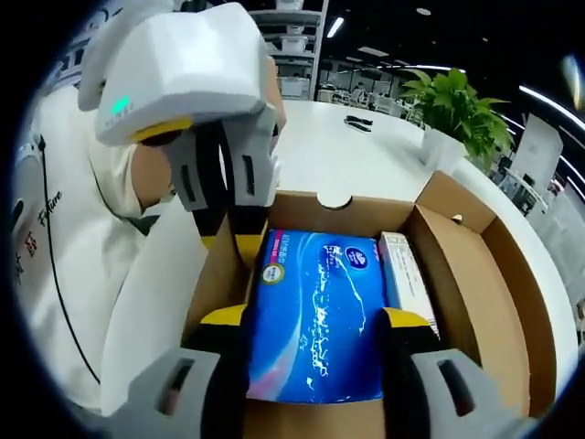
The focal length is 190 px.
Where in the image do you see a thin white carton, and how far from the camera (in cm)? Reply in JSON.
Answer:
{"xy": [407, 275], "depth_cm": 12.8}

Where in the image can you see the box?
(475, 275)

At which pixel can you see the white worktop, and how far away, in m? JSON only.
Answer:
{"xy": [366, 155], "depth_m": 0.486}

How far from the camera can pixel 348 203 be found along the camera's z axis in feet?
0.51

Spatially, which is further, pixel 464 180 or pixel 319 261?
pixel 464 180

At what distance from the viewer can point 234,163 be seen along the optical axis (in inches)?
4.19

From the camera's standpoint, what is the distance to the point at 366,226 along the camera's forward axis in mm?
166

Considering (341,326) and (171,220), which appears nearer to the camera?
(341,326)

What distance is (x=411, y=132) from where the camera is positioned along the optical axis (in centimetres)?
96.2

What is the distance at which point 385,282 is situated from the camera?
0.13 metres

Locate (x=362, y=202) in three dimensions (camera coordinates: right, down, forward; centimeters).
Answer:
(4.4, -1.7, 15.3)

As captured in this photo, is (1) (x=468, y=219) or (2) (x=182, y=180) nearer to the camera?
(2) (x=182, y=180)

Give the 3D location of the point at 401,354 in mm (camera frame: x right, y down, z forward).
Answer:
(40, 56, 61)

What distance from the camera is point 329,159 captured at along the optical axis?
16.91 inches

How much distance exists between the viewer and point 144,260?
0.587 feet

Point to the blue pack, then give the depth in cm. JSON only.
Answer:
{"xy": [320, 315], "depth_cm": 10.9}

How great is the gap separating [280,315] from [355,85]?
5.85 meters

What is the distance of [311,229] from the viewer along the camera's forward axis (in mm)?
165

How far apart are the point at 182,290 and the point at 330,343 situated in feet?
0.53

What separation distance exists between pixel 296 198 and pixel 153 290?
190 millimetres

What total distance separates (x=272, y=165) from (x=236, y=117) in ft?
0.12
